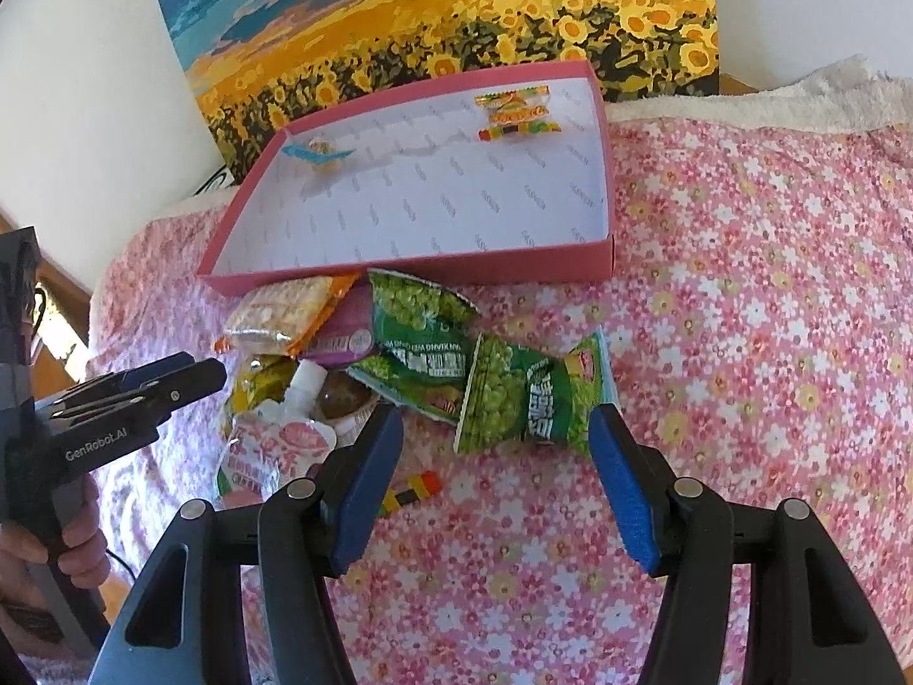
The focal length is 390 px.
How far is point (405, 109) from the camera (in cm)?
28.6
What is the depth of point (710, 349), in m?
0.158
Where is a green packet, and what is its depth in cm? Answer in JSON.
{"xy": [523, 393], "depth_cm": 15.0}
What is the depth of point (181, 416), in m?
0.212
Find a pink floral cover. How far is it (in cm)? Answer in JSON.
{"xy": [799, 315], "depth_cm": 15.0}
